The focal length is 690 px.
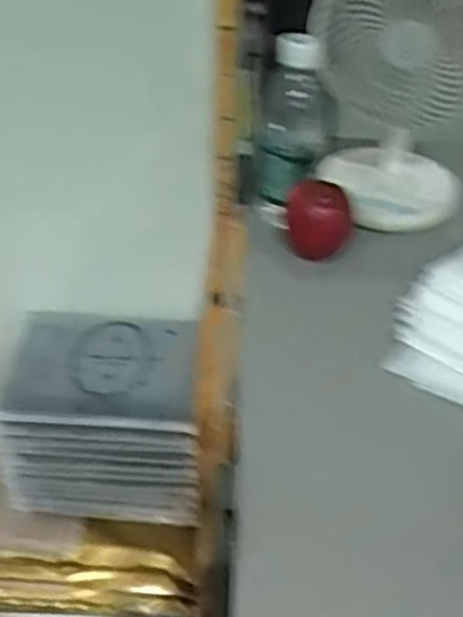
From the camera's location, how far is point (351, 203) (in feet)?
2.062

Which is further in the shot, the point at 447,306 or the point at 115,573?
the point at 115,573

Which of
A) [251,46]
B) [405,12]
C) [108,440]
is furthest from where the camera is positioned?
[108,440]

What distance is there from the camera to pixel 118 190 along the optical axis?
1.076 metres

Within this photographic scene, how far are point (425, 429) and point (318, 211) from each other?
223 millimetres

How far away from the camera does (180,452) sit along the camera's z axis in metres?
0.746

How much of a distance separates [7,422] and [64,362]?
3.45 inches

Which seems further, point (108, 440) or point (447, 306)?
point (108, 440)

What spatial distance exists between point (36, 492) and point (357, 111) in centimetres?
53.6

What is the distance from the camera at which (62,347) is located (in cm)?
78.3

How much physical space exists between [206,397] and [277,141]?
0.259 meters

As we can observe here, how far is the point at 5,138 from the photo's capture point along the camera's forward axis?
39.66 inches

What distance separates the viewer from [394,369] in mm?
530

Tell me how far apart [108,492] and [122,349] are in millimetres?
160

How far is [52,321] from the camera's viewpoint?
2.716ft

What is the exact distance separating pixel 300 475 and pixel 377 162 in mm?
328

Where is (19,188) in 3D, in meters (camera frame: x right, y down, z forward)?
(-0.291, -0.166, 0.966)

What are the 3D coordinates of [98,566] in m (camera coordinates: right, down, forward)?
(-0.144, 0.281, 0.776)

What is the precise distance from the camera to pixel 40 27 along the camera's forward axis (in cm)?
76.2

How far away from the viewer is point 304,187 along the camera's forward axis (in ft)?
2.030

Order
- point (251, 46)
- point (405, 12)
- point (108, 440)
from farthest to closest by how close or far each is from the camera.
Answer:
point (108, 440), point (251, 46), point (405, 12)

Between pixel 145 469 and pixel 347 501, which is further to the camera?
pixel 145 469

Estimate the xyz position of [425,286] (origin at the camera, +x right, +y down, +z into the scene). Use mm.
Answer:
(164, -19, 577)
